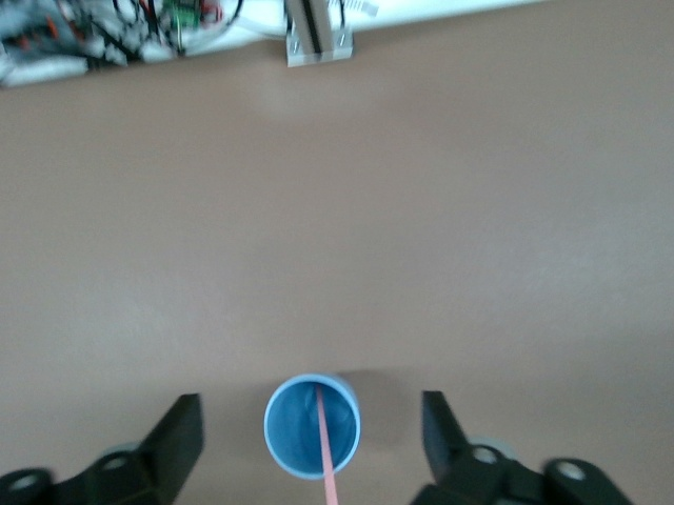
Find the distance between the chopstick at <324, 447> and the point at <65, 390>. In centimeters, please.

32.1 centimeters

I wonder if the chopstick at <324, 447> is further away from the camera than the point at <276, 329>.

no

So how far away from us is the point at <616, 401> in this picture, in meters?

0.393 meters

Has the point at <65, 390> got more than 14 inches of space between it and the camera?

yes

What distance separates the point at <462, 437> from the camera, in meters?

0.118 meters

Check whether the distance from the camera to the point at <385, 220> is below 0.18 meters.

no

